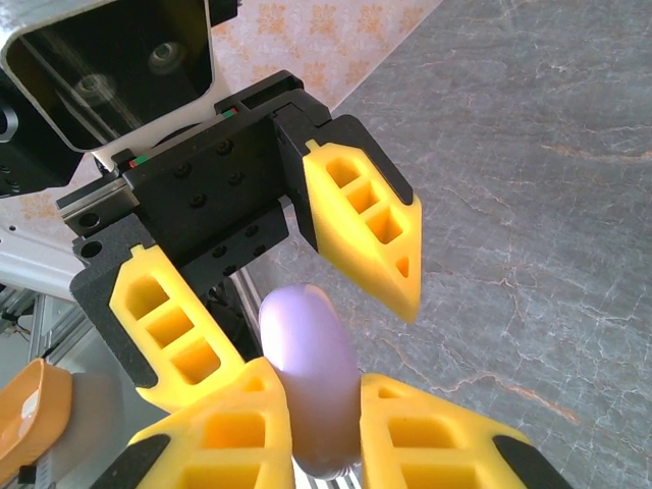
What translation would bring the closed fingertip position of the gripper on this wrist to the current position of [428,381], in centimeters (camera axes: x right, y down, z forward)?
(9.7, 10.4, 30.1)

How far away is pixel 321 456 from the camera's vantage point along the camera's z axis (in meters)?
0.083

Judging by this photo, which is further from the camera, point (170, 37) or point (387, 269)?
point (387, 269)

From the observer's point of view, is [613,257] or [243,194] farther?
[613,257]

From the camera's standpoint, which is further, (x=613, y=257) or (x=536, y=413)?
(x=613, y=257)

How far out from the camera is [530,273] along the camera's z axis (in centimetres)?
38.9

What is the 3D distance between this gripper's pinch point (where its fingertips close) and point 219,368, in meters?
0.033

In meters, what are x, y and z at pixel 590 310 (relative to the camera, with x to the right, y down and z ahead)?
(0.228, 0.061, 0.346)

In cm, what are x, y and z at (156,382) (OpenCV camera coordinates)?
(-4.5, 3.7, 10.3)

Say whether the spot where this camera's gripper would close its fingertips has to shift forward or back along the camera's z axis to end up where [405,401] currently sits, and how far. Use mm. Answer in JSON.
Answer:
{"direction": "back", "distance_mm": 19}

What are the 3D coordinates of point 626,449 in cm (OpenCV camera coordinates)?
(21.9, 15.4, 29.2)

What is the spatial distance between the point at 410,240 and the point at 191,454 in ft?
0.292

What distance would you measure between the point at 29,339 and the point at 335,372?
1308 mm

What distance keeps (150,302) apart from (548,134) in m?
0.470

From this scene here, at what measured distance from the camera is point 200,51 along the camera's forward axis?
9.9cm

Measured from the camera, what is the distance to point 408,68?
650 millimetres

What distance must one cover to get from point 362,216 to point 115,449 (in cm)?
66.8

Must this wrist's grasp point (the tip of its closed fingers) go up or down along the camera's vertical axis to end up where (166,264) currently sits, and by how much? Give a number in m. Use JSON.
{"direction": "up", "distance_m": 0.029}

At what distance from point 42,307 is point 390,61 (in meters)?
1.036

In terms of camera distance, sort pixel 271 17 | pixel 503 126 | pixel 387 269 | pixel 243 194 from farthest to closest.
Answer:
pixel 271 17 > pixel 503 126 > pixel 243 194 > pixel 387 269

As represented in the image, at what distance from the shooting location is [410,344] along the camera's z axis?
423 millimetres

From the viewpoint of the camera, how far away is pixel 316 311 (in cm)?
9.3

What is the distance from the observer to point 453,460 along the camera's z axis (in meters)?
0.057

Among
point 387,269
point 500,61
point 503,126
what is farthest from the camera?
point 500,61

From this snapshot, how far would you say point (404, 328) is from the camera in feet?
1.431

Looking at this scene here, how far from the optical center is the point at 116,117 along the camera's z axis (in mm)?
101

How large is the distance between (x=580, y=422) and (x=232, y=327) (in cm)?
40.3
